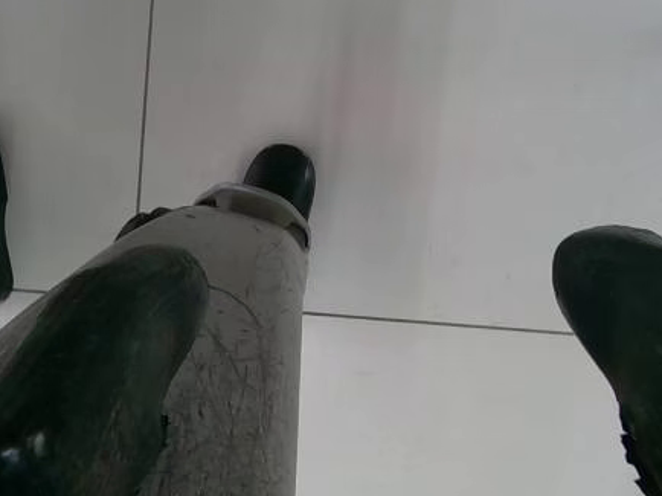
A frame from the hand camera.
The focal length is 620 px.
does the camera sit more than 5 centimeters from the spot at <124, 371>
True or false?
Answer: true
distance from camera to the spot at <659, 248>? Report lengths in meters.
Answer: 0.085 meters, roughly.
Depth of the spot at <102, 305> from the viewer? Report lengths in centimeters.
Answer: I'd say 7.5 centimeters.
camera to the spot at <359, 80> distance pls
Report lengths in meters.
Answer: It's 0.542 meters away.
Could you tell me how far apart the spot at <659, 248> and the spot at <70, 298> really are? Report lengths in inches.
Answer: 3.0 inches or so.
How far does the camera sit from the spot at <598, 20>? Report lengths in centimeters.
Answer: Close to 54.3 centimeters.
